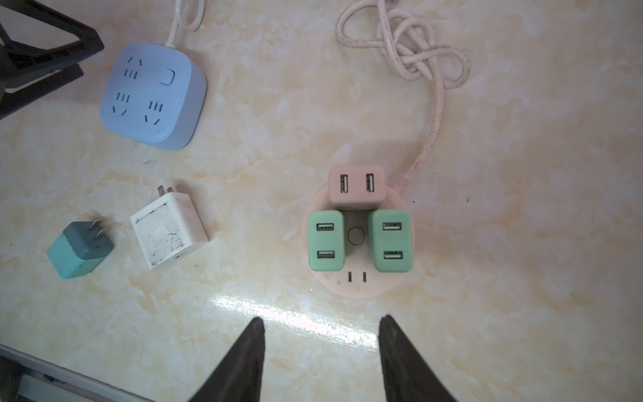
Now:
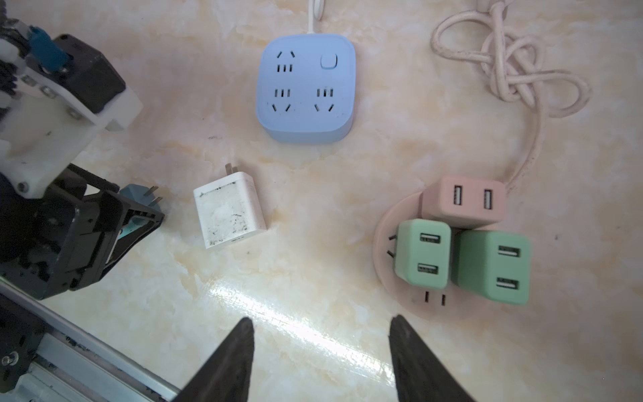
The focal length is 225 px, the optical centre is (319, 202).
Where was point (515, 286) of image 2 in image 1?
[401, 256]
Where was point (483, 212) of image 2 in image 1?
[367, 195]
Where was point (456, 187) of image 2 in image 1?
[343, 176]
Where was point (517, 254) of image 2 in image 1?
[400, 227]
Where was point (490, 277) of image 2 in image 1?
[378, 252]
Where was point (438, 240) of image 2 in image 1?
[332, 227]
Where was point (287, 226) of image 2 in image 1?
[227, 234]
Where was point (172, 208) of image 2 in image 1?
[120, 237]
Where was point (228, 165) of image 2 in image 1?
[160, 187]
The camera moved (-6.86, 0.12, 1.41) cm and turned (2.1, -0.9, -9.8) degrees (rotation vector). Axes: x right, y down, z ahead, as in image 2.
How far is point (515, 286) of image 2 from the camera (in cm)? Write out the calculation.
In image 1: (401, 256)
Lens distortion: small
With the camera's turn undone = (401, 256) rotated by (-2.1, 0.9, 9.8) degrees = (395, 279)
Parallax in x = 395 − 515 = -120 px
Pixels from centre = 395 − 319 = 76 px
Depth = (focal length × move right − pixels from centre × move ahead) ÷ parallax = (225 × (-6.86) − 76 × 1.41) ÷ (-120) = (-1543.5 − 107.16) ÷ (-120) = -1650.66 ÷ (-120) = 13.8 cm
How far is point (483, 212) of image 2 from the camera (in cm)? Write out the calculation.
In image 1: (367, 195)
Lens distortion: small
With the camera's turn undone = (367, 195) rotated by (-2.1, 0.9, 9.8) degrees = (370, 212)
Parallax in x = 370 − 483 = -113 px
Pixels from centre = 370 − 319 = 51 px
Depth = (focal length × move right − pixels from centre × move ahead) ÷ parallax = (225 × (-6.86) − 51 × 1.41) ÷ (-113) = (-1543.5 − 71.91) ÷ (-113) = -1615.41 ÷ (-113) = 14.3 cm
